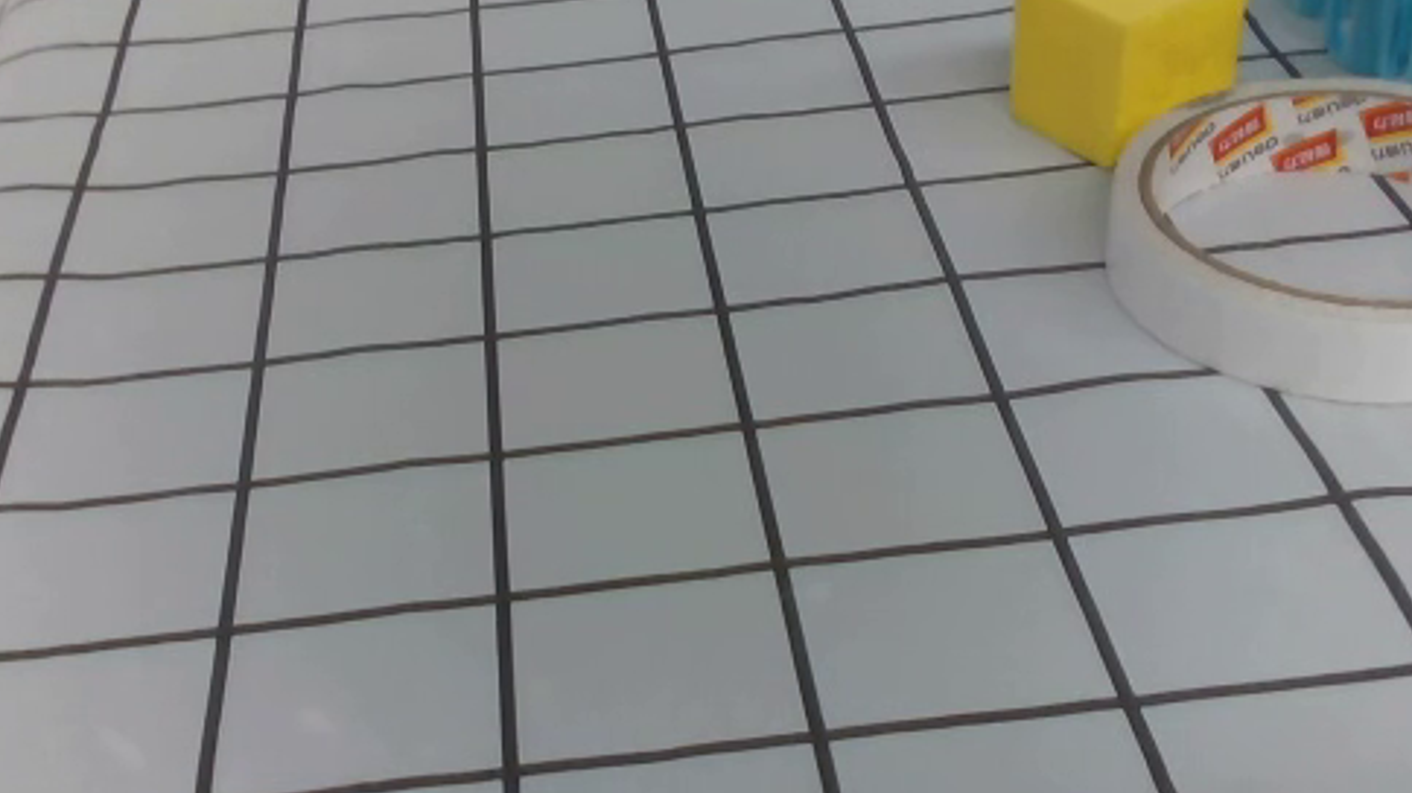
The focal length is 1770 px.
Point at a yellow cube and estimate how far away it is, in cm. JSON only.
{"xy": [1127, 27], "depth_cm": 38.7}
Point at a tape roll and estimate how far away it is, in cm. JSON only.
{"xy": [1276, 333], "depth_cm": 33.7}
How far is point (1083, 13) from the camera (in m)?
0.396
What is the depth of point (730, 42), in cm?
48.1
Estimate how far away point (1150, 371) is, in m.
0.352
